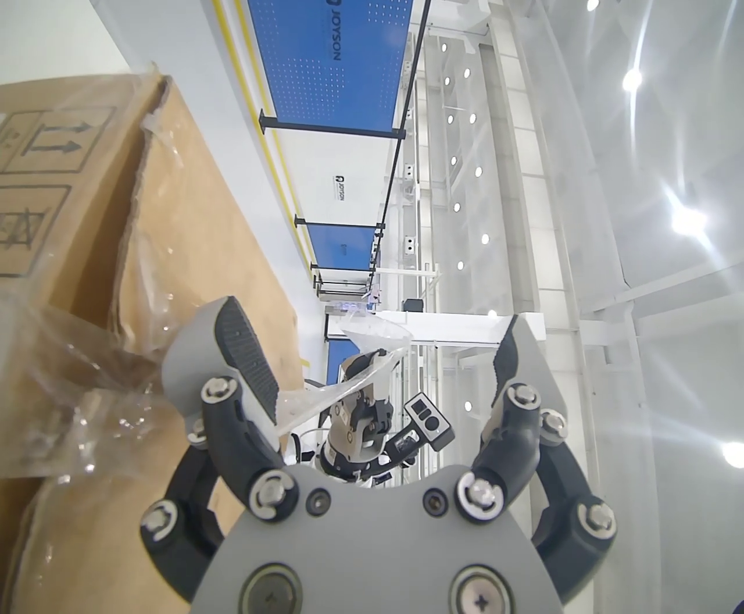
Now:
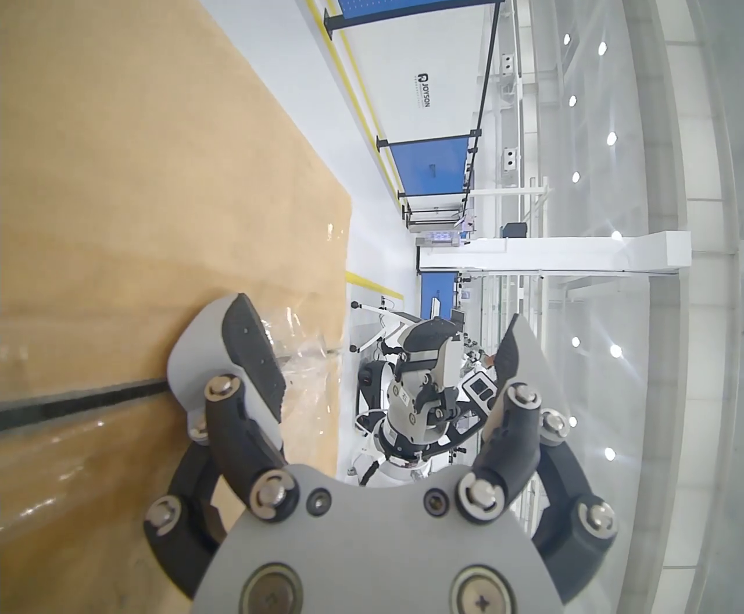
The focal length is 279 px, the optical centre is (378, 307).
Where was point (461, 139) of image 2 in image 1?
[369, 228]
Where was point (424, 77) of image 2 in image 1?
[341, 178]
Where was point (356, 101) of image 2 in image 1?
[280, 184]
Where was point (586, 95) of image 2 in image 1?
[466, 204]
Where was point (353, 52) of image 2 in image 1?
[281, 147]
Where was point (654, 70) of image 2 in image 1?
[516, 191]
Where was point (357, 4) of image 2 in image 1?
[290, 114]
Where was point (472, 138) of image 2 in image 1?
[377, 229]
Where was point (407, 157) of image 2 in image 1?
[321, 236]
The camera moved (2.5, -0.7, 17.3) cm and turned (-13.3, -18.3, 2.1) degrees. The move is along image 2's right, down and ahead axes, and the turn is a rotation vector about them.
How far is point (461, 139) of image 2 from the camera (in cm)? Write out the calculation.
Same point in image 1: (369, 228)
Lens distortion: small
Corrected for the turn = (369, 228) rotated by (13.3, 18.3, -2.1) degrees = (460, 144)
Parallax in y = 144 − 139 = 5 px, too small to triangulate
Depth ≈ 289.2 cm
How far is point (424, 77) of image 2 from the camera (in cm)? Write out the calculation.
Same point in image 1: (341, 178)
Lens distortion: too large to triangulate
Depth ≈ 217.6 cm
